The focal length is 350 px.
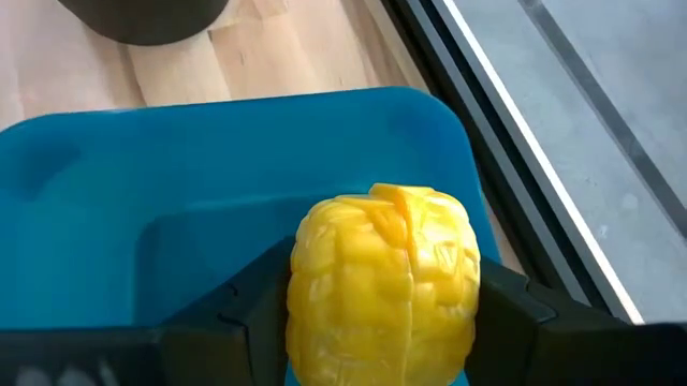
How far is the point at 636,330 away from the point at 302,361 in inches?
2.41

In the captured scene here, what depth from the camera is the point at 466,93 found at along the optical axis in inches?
6.36

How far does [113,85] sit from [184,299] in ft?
0.347

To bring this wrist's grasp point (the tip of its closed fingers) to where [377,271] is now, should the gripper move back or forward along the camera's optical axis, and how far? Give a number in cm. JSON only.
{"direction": "back", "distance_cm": 3.8}

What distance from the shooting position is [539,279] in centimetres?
15.1

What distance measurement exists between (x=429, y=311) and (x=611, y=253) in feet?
4.328

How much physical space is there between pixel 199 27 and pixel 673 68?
1824 mm

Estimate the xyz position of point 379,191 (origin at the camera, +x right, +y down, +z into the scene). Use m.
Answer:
(0.009, 0.000, 0.083)

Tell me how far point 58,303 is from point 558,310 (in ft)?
0.395

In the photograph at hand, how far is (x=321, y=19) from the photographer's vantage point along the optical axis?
0.186m

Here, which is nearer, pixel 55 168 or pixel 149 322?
pixel 55 168

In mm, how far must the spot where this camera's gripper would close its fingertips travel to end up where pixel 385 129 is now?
38

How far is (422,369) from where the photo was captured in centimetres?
7.6

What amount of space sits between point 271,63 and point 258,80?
1.2 cm

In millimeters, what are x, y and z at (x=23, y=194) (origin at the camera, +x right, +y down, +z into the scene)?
(-79, 1, 86)

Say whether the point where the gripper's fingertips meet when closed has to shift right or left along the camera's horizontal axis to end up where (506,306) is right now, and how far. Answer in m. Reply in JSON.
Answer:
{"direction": "right", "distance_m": 0.022}

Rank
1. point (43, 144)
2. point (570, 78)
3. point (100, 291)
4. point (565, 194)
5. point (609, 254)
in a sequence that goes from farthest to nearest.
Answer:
point (570, 78) → point (609, 254) → point (565, 194) → point (100, 291) → point (43, 144)

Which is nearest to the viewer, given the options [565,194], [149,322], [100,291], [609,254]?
[100,291]

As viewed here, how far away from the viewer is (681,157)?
1217 millimetres

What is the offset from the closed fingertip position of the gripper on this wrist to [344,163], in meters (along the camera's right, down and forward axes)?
(-0.009, -0.029, 0.024)

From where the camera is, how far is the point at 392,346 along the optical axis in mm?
73

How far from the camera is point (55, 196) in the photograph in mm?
93

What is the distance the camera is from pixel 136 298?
5.20 inches

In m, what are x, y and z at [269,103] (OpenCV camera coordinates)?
(-0.019, -0.024, 0.095)

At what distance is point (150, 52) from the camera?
169mm

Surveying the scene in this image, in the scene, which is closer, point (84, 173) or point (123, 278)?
point (84, 173)
